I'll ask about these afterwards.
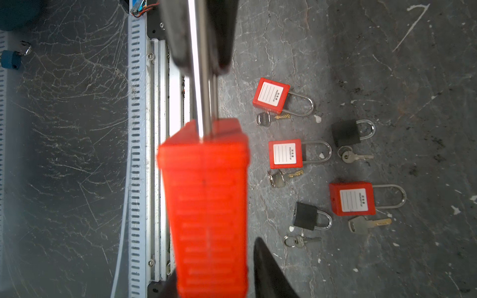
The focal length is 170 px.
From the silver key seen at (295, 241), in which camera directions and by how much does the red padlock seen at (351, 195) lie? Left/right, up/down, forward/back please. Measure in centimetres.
right 6.2 / up 7.2 / back 3.0
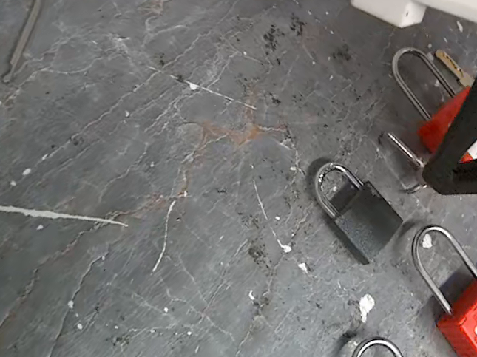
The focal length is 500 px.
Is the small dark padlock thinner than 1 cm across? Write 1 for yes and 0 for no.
0
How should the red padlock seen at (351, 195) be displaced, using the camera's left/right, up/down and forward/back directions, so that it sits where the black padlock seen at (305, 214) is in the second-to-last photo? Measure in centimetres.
left 5.2 / down 3.1 / forward 2.0
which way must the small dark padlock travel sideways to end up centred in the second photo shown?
left
